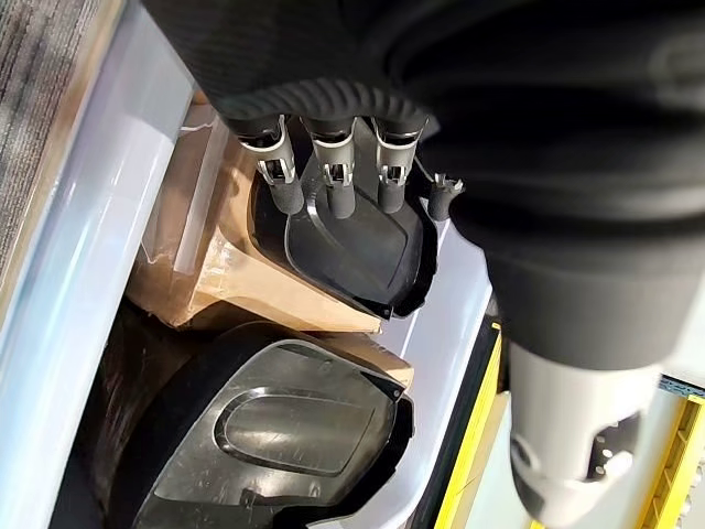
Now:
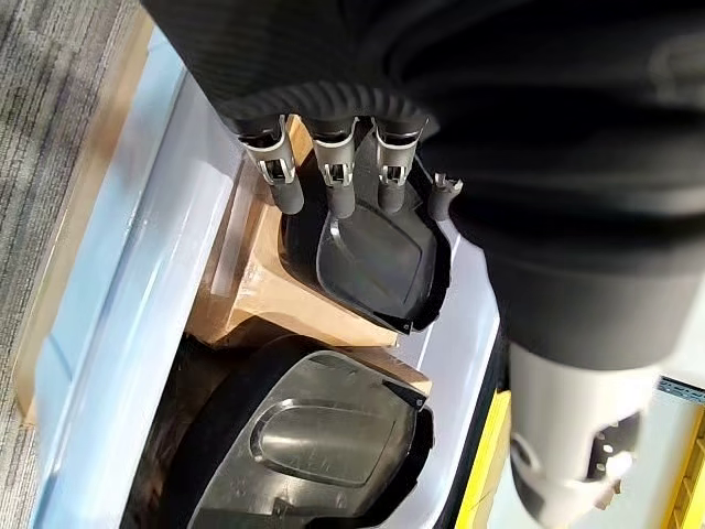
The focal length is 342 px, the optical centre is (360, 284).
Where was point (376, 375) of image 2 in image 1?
[350, 365]
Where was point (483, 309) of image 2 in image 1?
[469, 296]
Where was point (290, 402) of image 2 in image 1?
[259, 391]
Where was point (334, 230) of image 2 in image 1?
[311, 209]
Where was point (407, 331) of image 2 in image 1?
[387, 316]
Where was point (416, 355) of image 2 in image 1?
[401, 342]
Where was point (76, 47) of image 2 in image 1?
[49, 12]
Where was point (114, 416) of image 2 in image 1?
[37, 396]
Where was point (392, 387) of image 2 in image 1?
[369, 377]
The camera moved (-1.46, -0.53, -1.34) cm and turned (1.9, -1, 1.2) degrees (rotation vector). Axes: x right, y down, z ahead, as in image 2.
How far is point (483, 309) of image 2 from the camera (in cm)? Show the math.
Same point in image 1: (469, 296)
Lens distortion: small
Corrected for the turn = (469, 296) rotated by (-1.9, 1, -1.2) degrees = (476, 305)
Disparity in x = 476 − 483 = -7 px, too small to triangulate
Estimated depth ≈ 50.1 cm
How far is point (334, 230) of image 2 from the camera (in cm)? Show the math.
Same point in image 1: (311, 209)
Lens distortion: small
Corrected for the turn = (311, 209) rotated by (-1.9, 1, -1.2) degrees = (316, 222)
Disparity in x = 316 − 334 = -18 px
Pixels from centre = 316 − 360 = -44 px
Depth = (focal length × move right − pixels from centre × move ahead) / disparity = (342 × (-1.46) − (-44) × (-1.34)) / (-18) = (-499.32 − 58.96) / (-18) = -558.28 / (-18) = 31.0 cm
